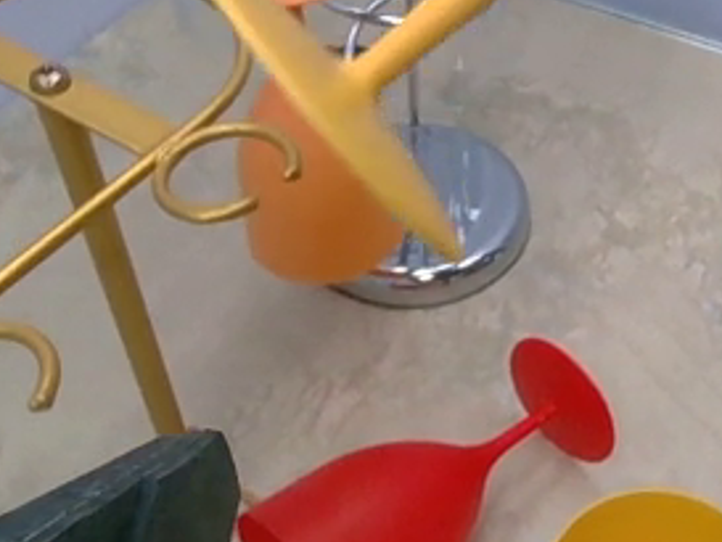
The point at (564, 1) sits 883 mm from the camera.
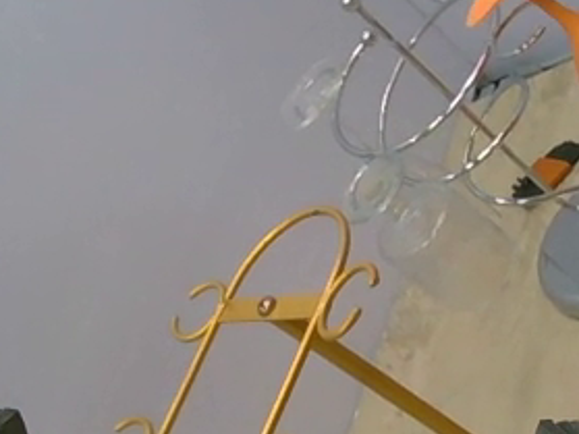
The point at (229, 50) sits 893 mm from the camera.
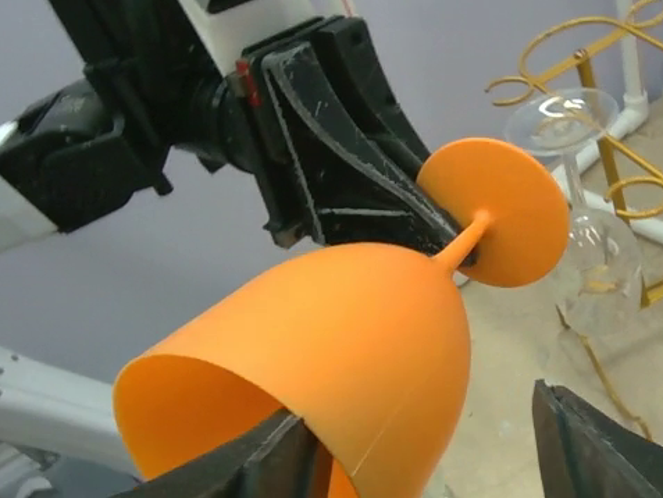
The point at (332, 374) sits 130 mm from the camera.
